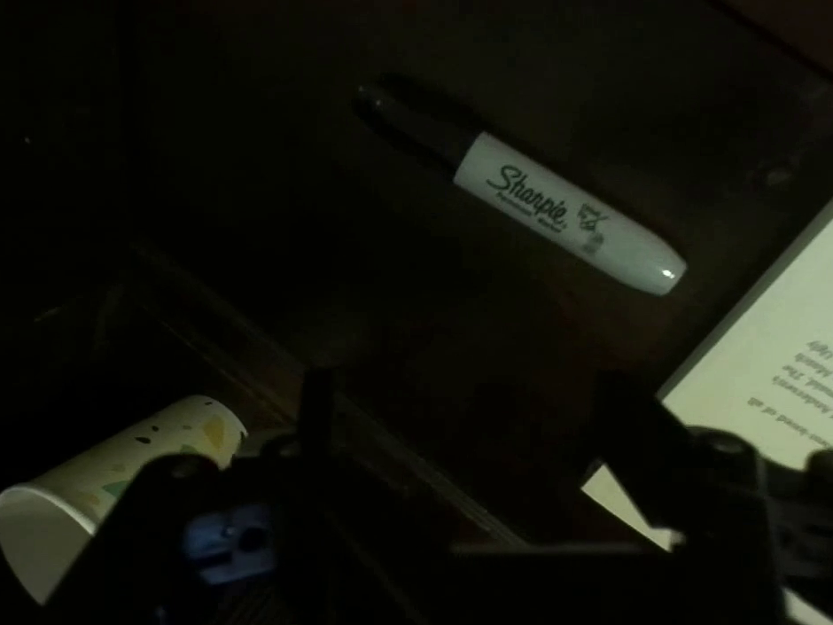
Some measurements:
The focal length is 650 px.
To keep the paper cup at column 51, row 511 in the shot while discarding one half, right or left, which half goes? right
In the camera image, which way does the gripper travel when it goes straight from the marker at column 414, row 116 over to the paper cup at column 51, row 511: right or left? left
